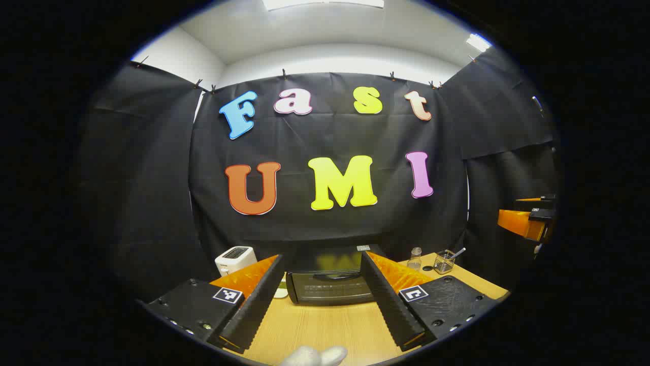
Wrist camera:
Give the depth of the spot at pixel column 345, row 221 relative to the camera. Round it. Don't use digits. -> Seventy-eight centimetres.
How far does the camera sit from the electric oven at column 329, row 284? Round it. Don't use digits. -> Forty-one centimetres.
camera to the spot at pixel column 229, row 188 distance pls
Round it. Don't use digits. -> Seventy-six centimetres.
